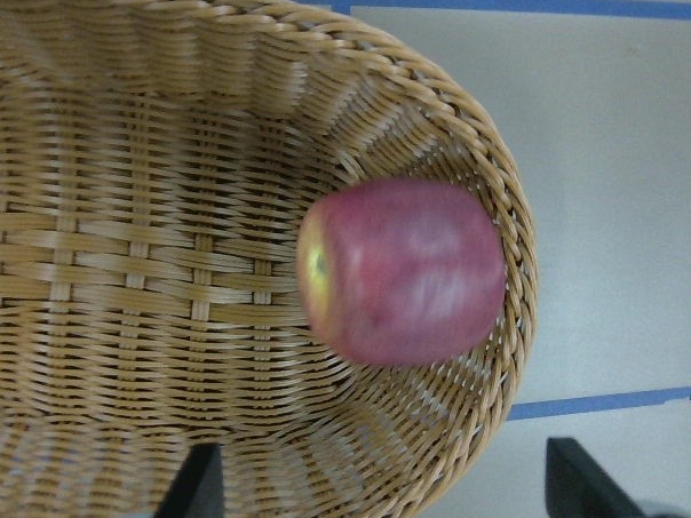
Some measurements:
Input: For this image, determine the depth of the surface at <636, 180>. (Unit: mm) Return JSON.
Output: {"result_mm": 328}
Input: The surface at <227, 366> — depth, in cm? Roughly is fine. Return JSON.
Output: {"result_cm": 28}
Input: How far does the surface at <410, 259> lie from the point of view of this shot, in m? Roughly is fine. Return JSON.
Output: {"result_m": 0.22}
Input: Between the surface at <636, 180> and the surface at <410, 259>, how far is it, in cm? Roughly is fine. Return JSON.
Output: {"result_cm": 19}
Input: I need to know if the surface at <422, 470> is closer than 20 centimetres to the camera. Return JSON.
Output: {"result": false}
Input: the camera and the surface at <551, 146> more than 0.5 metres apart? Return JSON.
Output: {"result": false}
